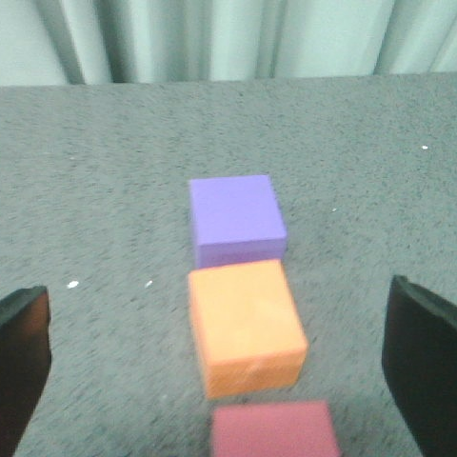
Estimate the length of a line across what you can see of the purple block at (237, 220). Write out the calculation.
Real span ≈ 6.1 cm
Edge pixels: (192, 224), (281, 217)
Apparent span = sqrt((281 - 192)^2 + (224 - 217)^2) = 89 px
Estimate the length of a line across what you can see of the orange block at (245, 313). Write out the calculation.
Real span ≈ 7.8 cm
Edge pixels: (238, 264), (258, 389)
Apparent span = sqrt((258 - 238)^2 + (389 - 264)^2) = 127 px
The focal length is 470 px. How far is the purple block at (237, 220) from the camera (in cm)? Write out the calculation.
Depth = focal length * real span / apparent span = 470 * 6.1 / 89 = 32.2 cm
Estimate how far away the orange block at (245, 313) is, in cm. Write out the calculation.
Depth = focal length * real span / apparent span = 470 * 7.8 / 127 = 28.9 cm
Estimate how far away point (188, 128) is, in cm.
47.3
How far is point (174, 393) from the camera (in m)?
0.301
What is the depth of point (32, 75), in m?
0.502
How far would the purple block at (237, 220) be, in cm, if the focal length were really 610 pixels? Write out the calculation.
Depth = focal length * real span / apparent span = 610 * 6.1 / 89 = 41.8 cm
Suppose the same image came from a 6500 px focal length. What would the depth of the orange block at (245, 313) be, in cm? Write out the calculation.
Depth = focal length * real span / apparent span = 6500 * 7.8 / 127 = 399.2 cm
